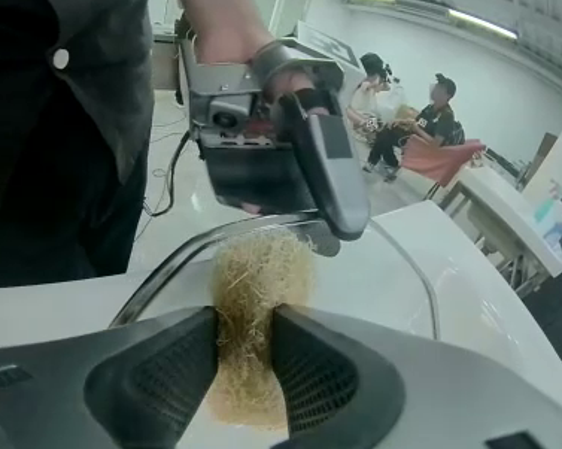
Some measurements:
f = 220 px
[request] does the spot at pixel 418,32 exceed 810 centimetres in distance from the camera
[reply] no
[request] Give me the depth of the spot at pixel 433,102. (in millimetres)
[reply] 1881
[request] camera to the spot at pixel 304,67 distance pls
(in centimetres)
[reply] 13.3
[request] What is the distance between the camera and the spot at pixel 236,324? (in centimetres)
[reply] 10.2
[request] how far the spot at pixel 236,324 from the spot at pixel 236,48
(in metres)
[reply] 0.179
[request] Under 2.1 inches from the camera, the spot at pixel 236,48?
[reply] no
